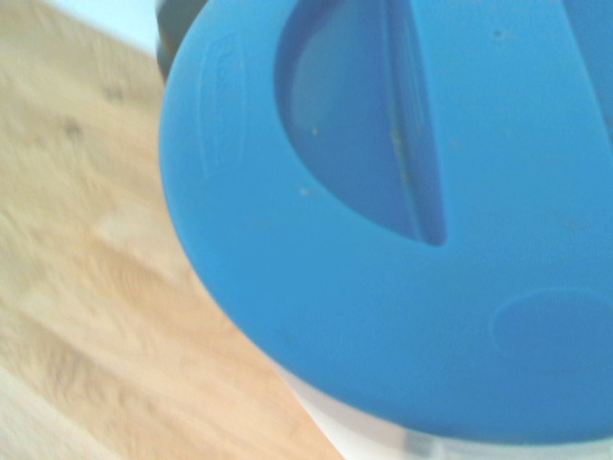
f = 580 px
How much farther the spot at pixel 106,167 is than the spot at pixel 3,314 from the camera: 8.4 centimeters.
The camera sees the spot at pixel 79,427 at a depth of 49.4 centimeters.
The spot at pixel 76,114 sits 66.1 centimeters from the camera.
Between the spot at pixel 79,84 and the spot at pixel 76,339, the distance is 31.0 centimeters.
